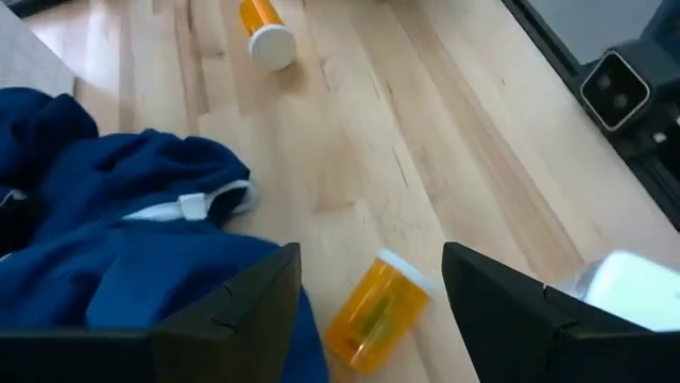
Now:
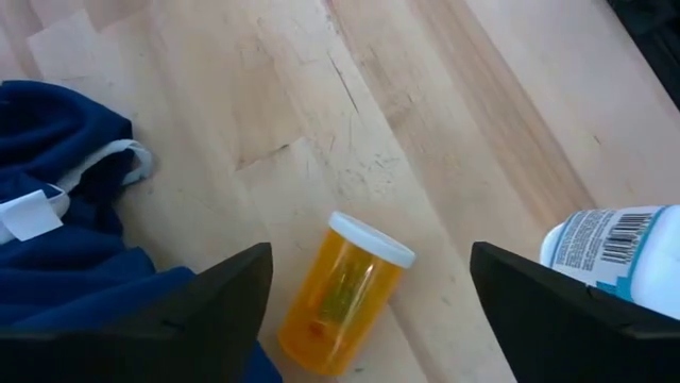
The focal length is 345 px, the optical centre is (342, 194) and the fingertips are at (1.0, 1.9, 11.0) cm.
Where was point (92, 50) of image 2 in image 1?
[235, 127]
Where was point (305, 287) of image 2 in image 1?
[347, 306]
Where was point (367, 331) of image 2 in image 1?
[391, 350]
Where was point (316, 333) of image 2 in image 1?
[351, 345]
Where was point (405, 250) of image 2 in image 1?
[430, 285]
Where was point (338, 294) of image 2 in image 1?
[371, 313]
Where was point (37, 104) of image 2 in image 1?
[203, 150]
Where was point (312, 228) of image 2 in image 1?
[360, 266]
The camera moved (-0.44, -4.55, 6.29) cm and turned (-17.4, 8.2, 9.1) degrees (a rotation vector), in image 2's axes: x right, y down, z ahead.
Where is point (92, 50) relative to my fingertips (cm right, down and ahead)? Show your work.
In image 1: (235, 127)
Lens distortion: small
Corrected for the turn = (235, 127) rotated by (17.4, -8.2, -9.1) degrees = (142, 26)
Shift in x = 142 - 92 = 50 px
Pixels from centre = 142 - 342 = -200 px
Depth = (focal length × move right - pixels from centre × move ahead) / shift = (345 × (-0.44) - (-200) × 6.29) / 50 = (-151.8 - (-1258)) / 50 = 1106.2 / 50 = 22.1 cm
Right of the camera ≈ -16.2 cm
Down from the camera ≈ -9.4 cm
From the fingertips = (right, down, depth) - fingertips = (-16.2, -9.4, 22.1) - (1.0, 1.9, 11.0) = (-17.2, -11.3, 11.1) cm
Between the fingers? no
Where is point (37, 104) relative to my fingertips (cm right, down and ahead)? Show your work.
In image 1: (203, 150)
Lens distortion: small
Corrected for the turn = (203, 150) rotated by (17.4, -8.2, -9.1) degrees = (111, 60)
Shift in x = 111 - 37 = 74 px
Pixels from centre = 111 - 342 = -231 px
Depth = (focal length × move right - pixels from centre × move ahead) / shift = (345 × (-0.44) - (-231) × 6.29) / 74 = (-151.8 - (-1452.99)) / 74 = 1301.19 / 74 = 17.6 cm
Right of the camera ≈ -15.8 cm
Down from the camera ≈ -4.6 cm
From the fingertips = (right, down, depth) - fingertips = (-15.8, -4.6, 17.6) - (1.0, 1.9, 11.0) = (-16.8, -6.5, 6.6) cm
Between the fingers? no
